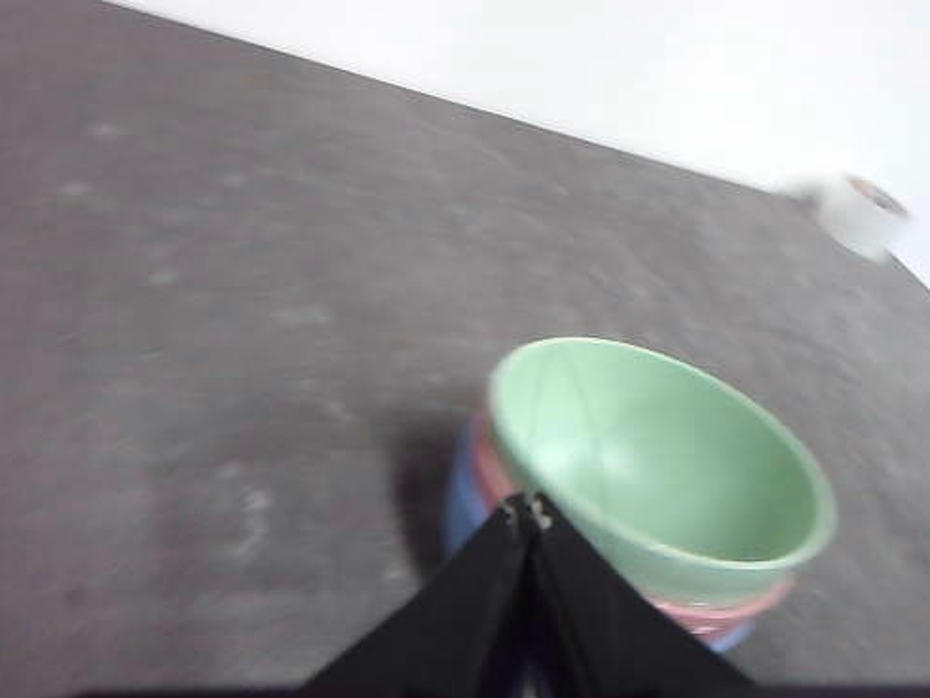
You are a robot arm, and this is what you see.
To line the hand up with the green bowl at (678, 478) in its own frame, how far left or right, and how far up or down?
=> You'd move 3.0 inches right and 5.7 inches down.
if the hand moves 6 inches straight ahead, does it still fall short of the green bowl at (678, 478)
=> Yes
